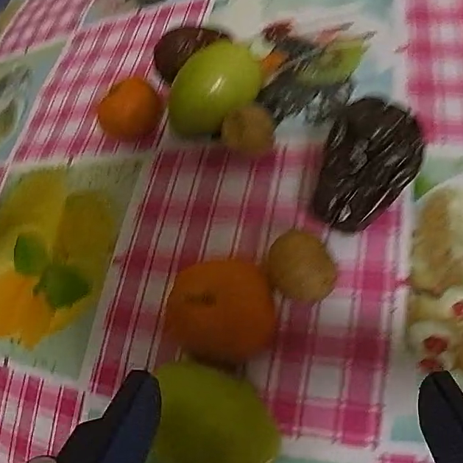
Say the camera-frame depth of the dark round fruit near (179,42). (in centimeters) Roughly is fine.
Somewhere near 21 centimeters.
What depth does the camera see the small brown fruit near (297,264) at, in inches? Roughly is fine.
The camera is 6 inches from the small brown fruit near (297,264).
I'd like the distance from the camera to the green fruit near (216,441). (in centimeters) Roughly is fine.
Somewhere near 13 centimeters.
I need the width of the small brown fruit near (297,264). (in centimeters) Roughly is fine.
About 3 centimeters across.
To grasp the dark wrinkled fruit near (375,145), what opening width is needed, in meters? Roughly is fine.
The dark wrinkled fruit near (375,145): about 0.03 meters.
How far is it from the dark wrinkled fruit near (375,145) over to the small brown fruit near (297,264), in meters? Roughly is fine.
0.05 meters or so.
